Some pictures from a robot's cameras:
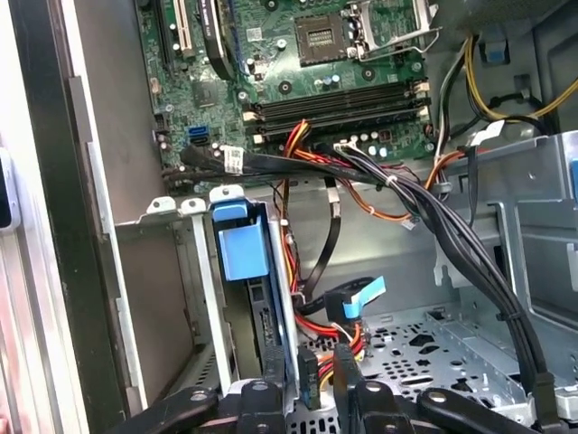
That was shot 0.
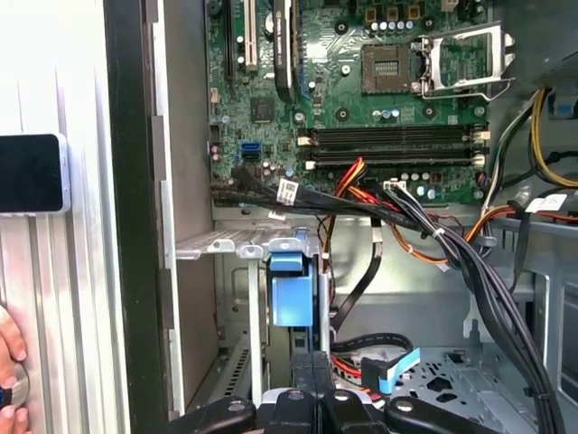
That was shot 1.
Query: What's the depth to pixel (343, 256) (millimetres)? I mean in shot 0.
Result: 340 mm
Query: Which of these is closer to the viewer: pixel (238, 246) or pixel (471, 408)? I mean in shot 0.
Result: pixel (471, 408)
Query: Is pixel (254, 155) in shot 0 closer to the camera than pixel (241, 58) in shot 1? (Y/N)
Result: Y
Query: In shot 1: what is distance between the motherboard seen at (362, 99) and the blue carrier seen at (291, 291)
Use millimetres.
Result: 201 mm
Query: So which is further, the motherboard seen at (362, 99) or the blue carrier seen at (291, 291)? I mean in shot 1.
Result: the motherboard
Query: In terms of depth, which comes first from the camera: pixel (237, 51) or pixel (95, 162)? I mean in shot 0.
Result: pixel (95, 162)
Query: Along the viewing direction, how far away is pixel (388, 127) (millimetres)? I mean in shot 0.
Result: 318 mm
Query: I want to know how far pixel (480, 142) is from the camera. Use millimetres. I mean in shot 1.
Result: 307 mm
